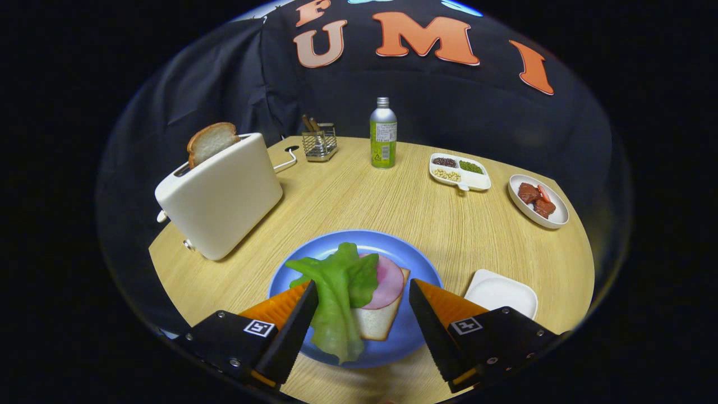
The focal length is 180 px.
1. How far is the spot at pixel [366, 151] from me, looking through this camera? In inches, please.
about 22.0in
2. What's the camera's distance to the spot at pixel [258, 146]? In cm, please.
about 25.4cm
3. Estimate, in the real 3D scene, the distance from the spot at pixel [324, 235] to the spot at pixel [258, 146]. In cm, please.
about 20.4cm
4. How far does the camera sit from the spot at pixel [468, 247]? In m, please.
about 0.249m
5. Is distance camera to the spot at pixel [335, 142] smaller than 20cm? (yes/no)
no
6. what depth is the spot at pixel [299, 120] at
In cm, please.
about 86.7cm
